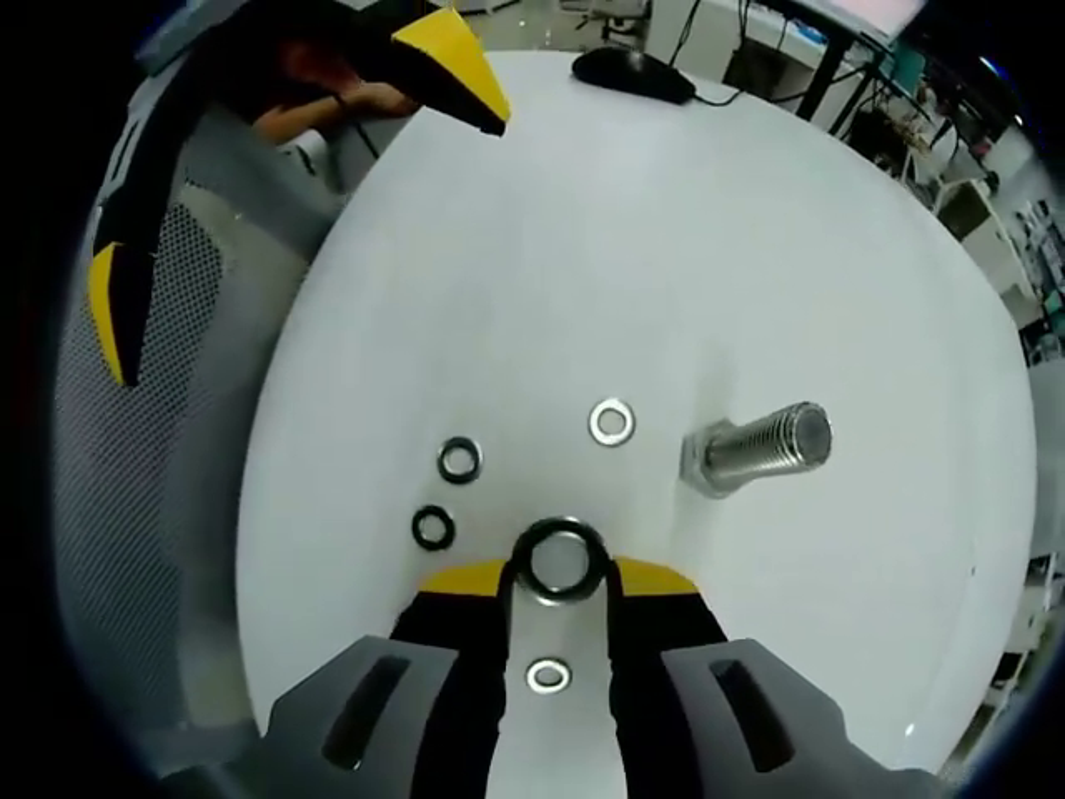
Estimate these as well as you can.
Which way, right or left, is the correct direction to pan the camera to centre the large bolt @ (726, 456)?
Right
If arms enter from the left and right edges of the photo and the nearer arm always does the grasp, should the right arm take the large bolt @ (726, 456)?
Yes
